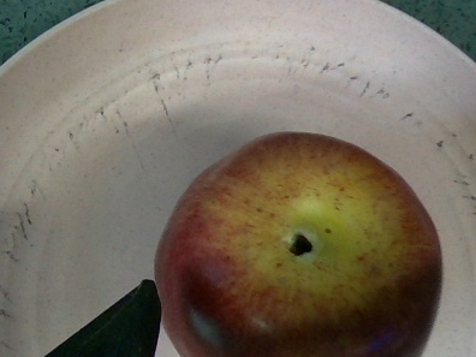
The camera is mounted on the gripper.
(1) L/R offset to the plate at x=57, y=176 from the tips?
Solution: Probably 9.5 cm to the left.
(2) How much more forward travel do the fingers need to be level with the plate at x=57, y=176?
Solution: Approximately 7.1 cm.
